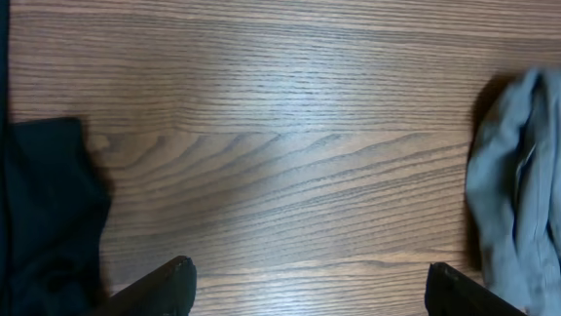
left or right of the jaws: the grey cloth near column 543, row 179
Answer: right
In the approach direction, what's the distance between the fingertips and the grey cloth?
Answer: 0.172m
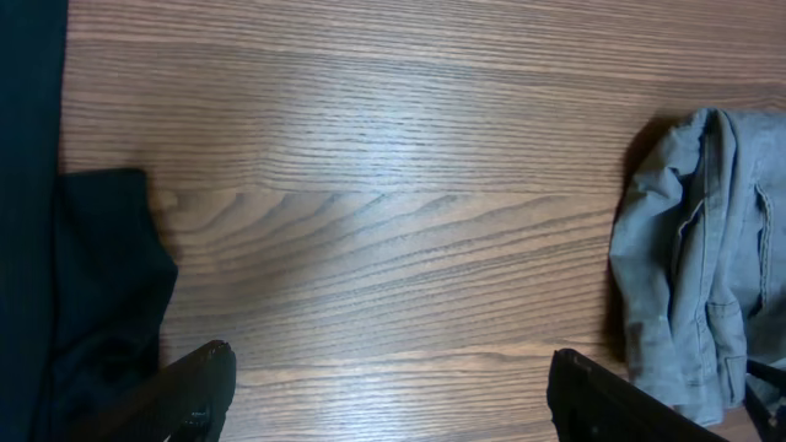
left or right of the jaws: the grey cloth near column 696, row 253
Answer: right
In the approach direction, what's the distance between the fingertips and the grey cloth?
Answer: 0.187m
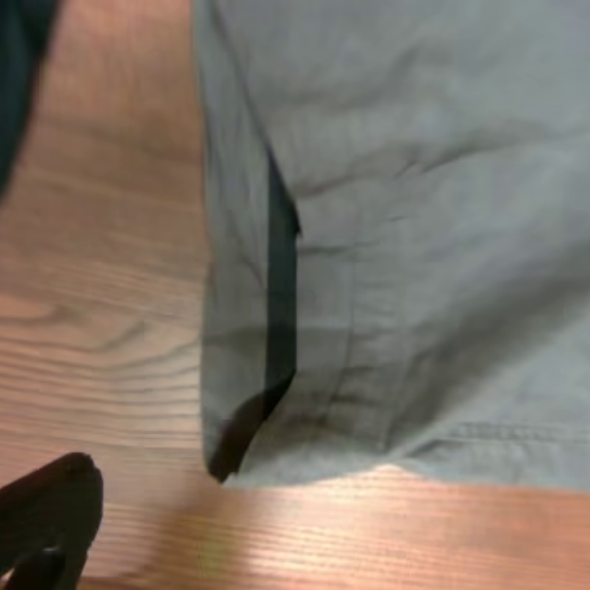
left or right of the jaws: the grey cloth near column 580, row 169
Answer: right
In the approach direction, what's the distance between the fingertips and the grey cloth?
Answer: 0.176m
